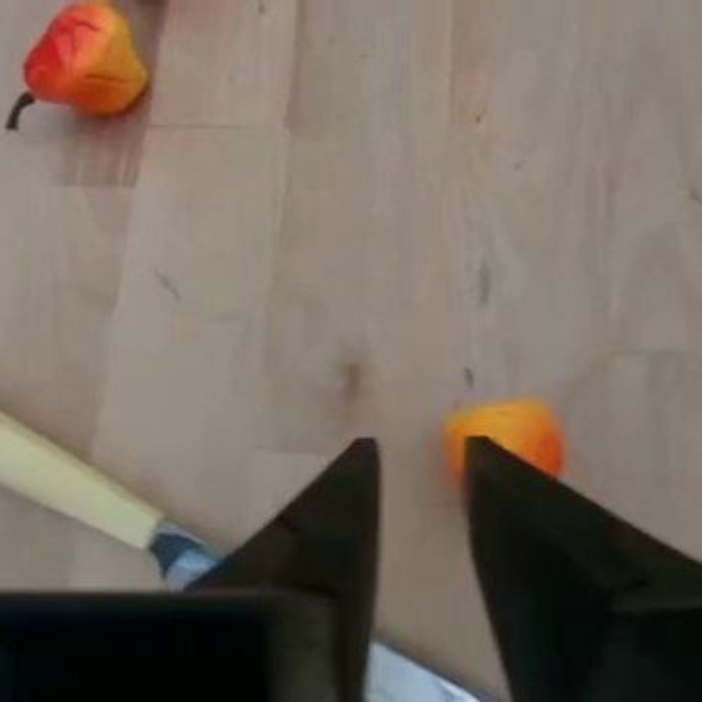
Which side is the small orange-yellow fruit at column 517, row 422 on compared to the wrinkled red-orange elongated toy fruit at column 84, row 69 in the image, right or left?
Right.
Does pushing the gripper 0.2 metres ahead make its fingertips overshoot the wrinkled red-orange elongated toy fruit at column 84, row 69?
Yes.
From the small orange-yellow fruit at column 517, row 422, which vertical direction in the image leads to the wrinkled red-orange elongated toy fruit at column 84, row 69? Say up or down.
Up.
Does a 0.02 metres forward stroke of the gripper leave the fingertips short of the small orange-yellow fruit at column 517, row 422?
Yes.
